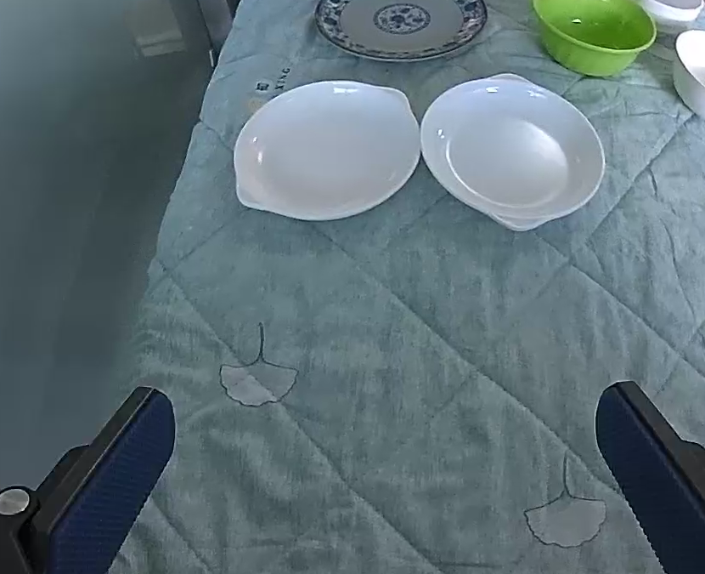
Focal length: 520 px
The distance from the camera to the white eared plate located at (x=324, y=148) comes out to 0.438 meters.
Pixel (x=380, y=475) appears at a camera distance of 0.307 meters.
A straight line from pixel (x=653, y=514) to the blue-patterned plate located at (x=401, y=14) would be 0.575 meters long.
In camera coordinates, the blue-patterned plate located at (x=401, y=14) has a depth of 0.536 meters.
The camera is separated from the teal quilted table located at (x=467, y=371) by 0.335 meters.
Looking through the camera, pixel (x=666, y=226) is about 0.370 meters away.
Between the white deep plate located at (x=511, y=154) and the green bowl located at (x=592, y=25), the one more in the foreground is the white deep plate.
